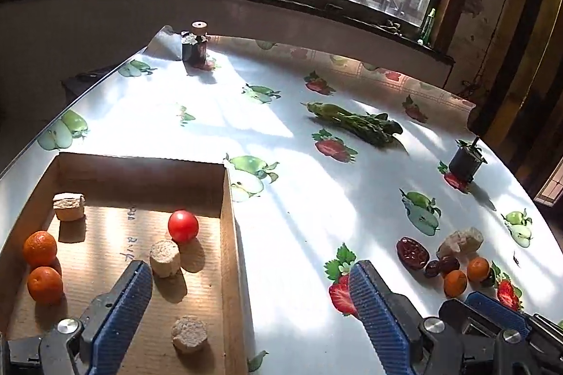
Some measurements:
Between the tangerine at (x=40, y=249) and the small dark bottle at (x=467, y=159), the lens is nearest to the tangerine.
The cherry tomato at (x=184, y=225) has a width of three centimetres.
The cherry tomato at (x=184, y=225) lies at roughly twenty-seven centimetres from the camera.
